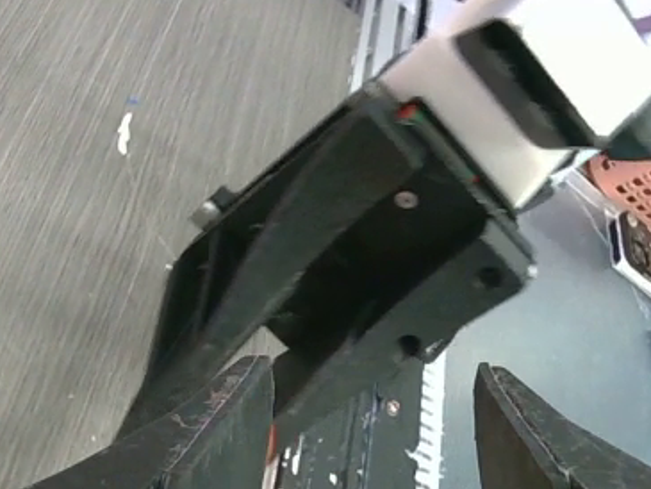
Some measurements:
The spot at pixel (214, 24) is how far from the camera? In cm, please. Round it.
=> 54 cm
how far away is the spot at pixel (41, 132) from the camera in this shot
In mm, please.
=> 407 mm
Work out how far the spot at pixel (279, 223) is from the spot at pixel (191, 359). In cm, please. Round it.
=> 5 cm
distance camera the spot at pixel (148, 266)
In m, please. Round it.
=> 0.41 m
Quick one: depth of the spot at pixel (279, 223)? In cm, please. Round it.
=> 20 cm
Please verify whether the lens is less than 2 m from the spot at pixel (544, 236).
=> Yep
